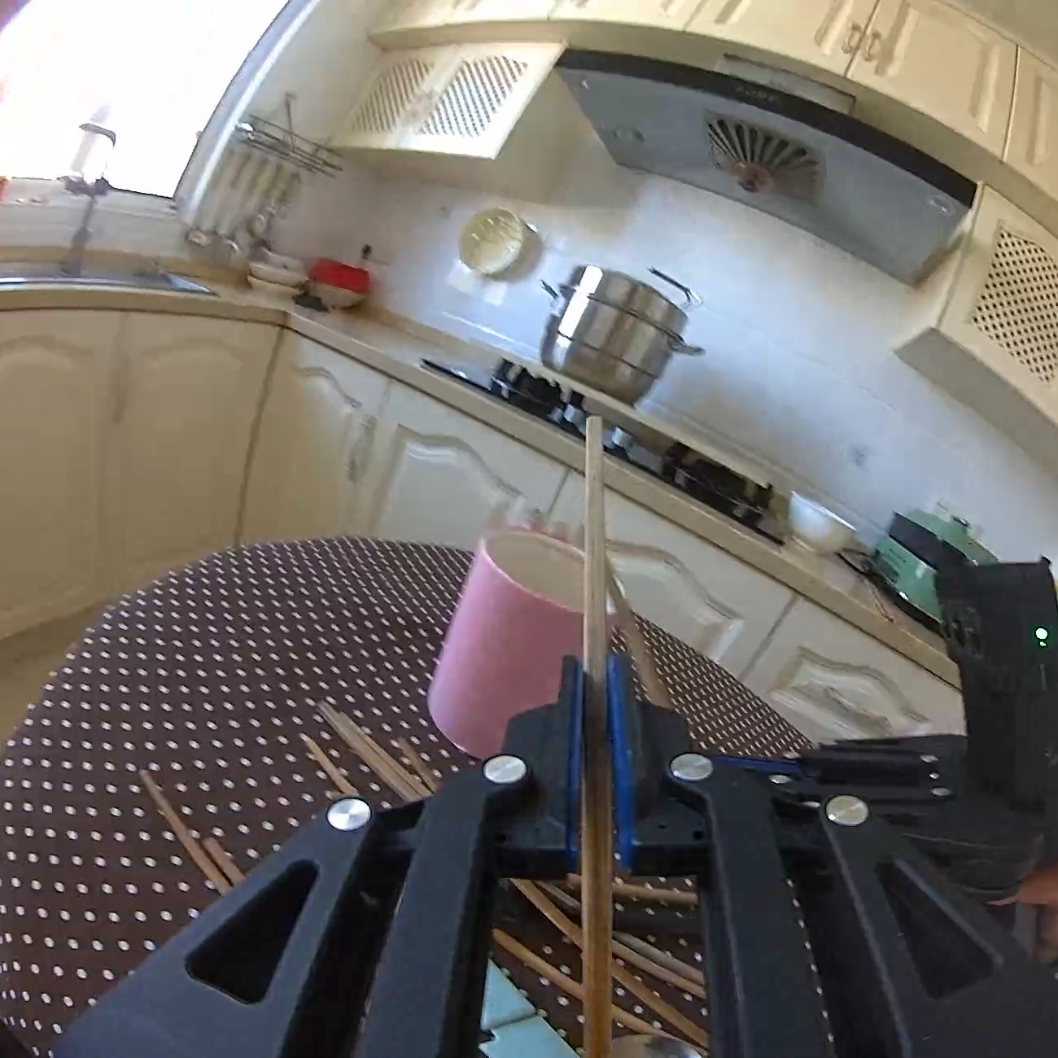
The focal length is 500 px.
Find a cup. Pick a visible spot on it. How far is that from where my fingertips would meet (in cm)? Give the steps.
Where the fingertips would meet: pixel (589, 676), depth ≈ 13.1 cm
Cup: pixel (504, 642), depth ≈ 23.1 cm
Ahead = object depth - fingertip depth = 23.1 - 13.1 = 10.0 cm
Right of the fingertips ≈ -4.1 cm
Down from the fingertips ≈ 1.1 cm
Total distance = √(ahead² + right² + down²) = √(10.0² + (-4.1)² + 1.1²) = 10.9 cm
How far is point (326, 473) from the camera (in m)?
0.973
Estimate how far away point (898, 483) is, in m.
1.124
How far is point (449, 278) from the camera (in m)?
1.413
